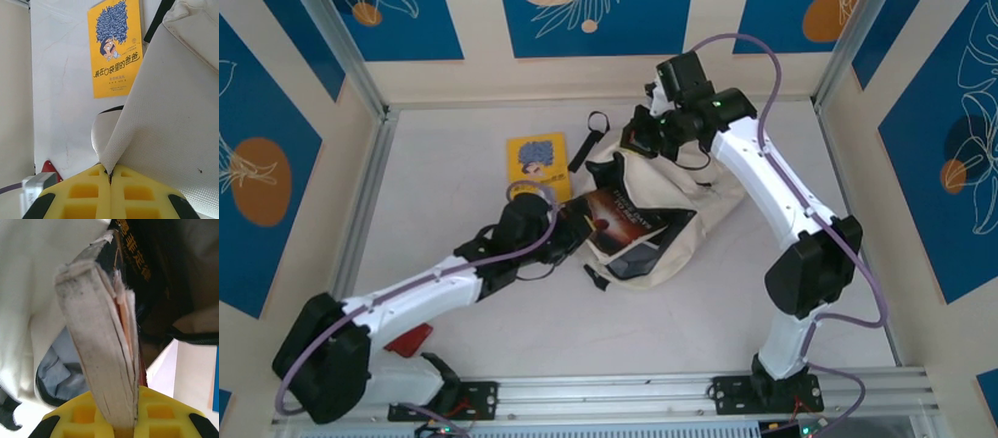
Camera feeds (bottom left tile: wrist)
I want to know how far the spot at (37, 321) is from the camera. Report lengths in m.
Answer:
approximately 0.183 m
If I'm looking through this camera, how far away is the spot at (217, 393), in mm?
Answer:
approximately 588 mm
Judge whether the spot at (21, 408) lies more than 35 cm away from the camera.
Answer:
no
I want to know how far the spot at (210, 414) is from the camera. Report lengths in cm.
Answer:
approximately 59.3 cm
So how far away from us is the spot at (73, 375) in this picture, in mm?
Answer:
approximately 231 mm
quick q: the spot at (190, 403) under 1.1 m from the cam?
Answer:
yes
